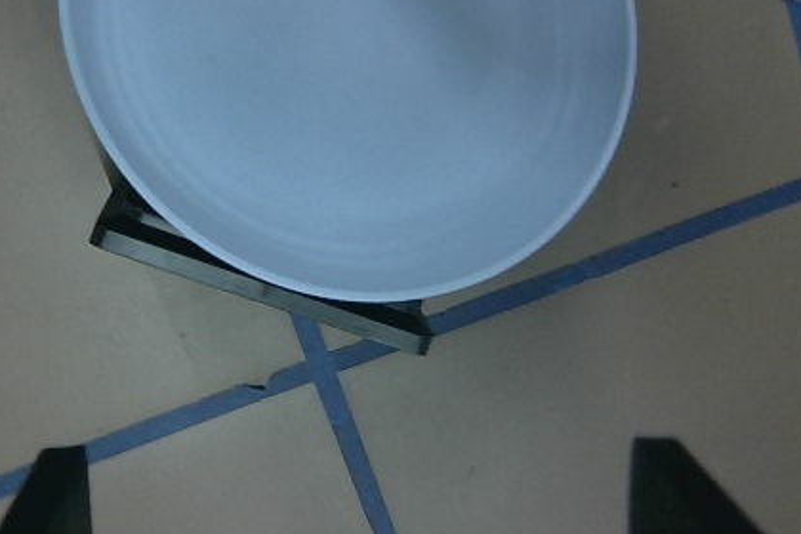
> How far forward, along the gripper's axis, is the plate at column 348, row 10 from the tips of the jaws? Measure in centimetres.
18.4
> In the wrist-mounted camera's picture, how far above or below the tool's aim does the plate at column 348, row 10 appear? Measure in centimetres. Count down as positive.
-9.1
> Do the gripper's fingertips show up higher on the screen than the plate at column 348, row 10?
no
